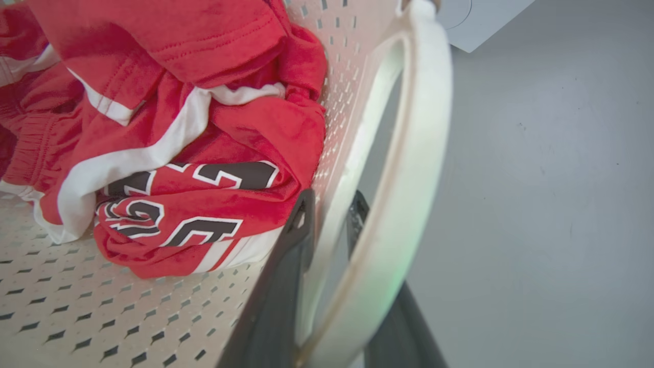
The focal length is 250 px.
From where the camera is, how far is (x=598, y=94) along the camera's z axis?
0.506 metres

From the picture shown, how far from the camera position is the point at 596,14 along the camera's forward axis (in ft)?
1.774

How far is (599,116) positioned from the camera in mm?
494

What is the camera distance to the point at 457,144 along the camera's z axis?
44.9 centimetres
